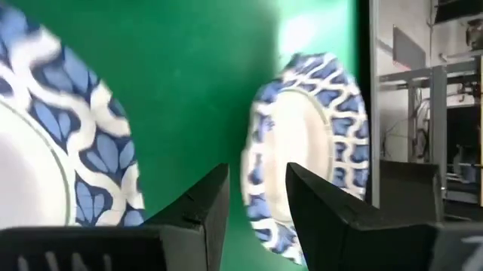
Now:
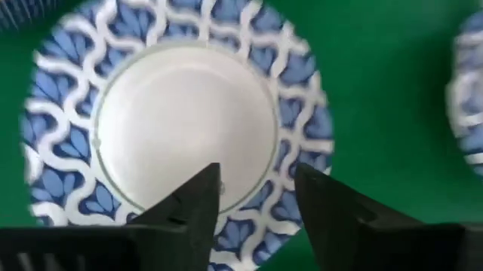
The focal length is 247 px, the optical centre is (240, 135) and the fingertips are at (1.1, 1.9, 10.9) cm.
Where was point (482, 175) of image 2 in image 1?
[261, 239]
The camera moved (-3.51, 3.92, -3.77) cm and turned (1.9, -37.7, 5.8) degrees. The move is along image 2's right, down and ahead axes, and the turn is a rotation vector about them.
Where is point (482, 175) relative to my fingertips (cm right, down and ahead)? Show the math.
Match in image 1: (261, 239)
Lens distortion: small
With the camera's turn undone = (261, 239) rotated by (-1.9, 37.7, -5.8) degrees = (487, 277)
Parallax in y = 277 - 175 = 102 px
Pixels from centre = 277 - 135 = 142 px
Depth = (focal length × move down - pixels from centre × move ahead) / parallax = (247 × 3.92 - 142 × (-3.77)) / 102 = (968.24 - (-535.34)) / 102 = 1503.58 / 102 = 14.7 cm
Right of the camera ≈ 14.6 cm
Down from the camera ≈ 2.4 cm
Offset = (right, down, depth) - fingertips = (14.6, 2.4, 14.7) - (1.1, 1.9, 10.9) = (13.5, 0.5, 3.8) cm
Would the fingertips close on that exact spot? no
